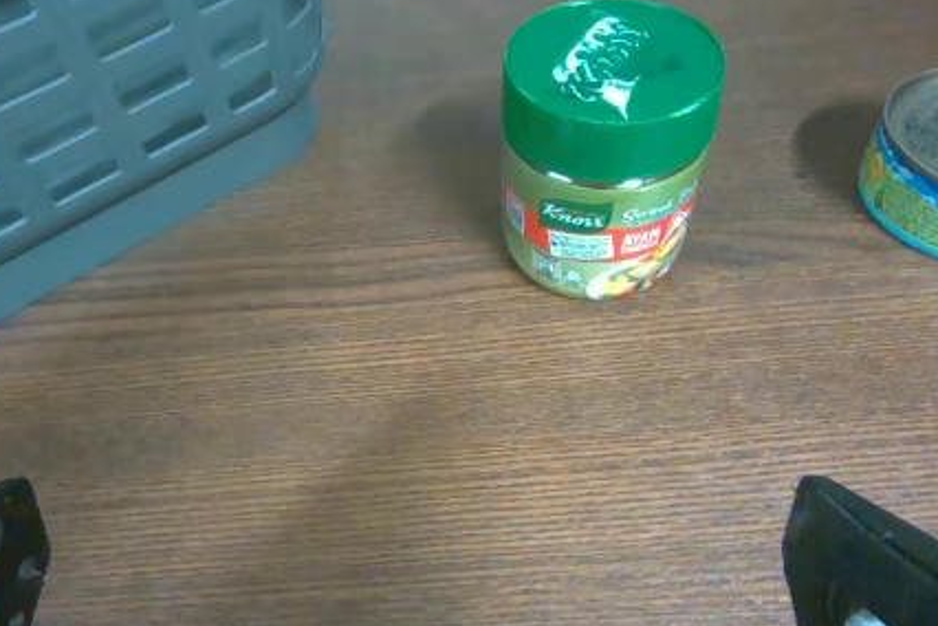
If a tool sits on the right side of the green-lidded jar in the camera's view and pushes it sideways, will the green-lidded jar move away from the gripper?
No

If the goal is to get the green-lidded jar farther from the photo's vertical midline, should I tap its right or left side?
Left

